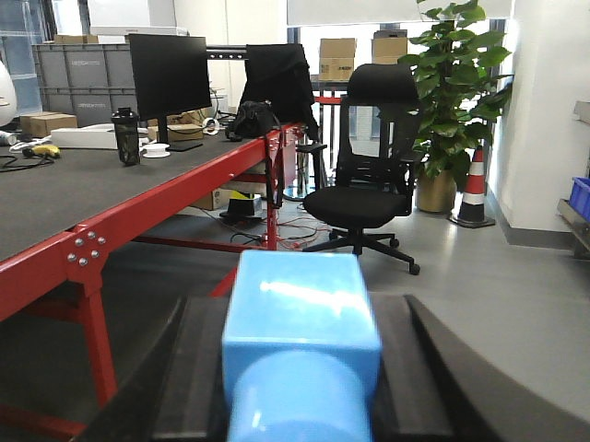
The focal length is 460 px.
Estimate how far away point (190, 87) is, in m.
2.00
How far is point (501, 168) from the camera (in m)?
3.02
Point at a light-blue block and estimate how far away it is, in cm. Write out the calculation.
Pixel: (301, 343)
Edge pixels: (222, 346), (380, 346)
Apparent size = 380 - 222 = 158 px
True size ≈ 2.7 cm
Depth = focal length · true size / apparent size = 460 · 2.7 / 158 = 7.9 cm
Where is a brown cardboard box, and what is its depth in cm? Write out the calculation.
Pixel: (336, 51)
Edge pixels: (320, 59), (353, 60)
Apparent size = √((353 - 320)² + (60 - 59)²) = 33 px
True size ≈ 23.5 cm
Depth = focal length · true size / apparent size = 460 · 23.5 / 33 = 327.6 cm
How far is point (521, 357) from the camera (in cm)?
174.9
